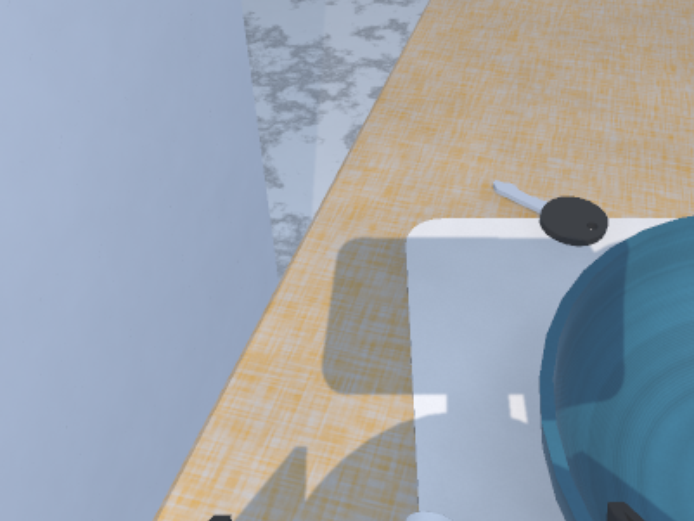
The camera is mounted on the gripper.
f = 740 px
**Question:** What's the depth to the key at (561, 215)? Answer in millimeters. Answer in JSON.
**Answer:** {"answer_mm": 257}

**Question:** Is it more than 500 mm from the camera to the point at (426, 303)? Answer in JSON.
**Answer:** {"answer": false}

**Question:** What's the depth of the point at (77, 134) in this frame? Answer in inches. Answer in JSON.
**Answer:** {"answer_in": 21.7}

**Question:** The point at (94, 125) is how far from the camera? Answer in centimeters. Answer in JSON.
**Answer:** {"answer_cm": 56.9}

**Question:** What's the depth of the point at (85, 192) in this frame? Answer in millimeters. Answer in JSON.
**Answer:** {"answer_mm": 574}

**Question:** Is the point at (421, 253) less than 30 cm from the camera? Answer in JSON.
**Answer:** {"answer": true}

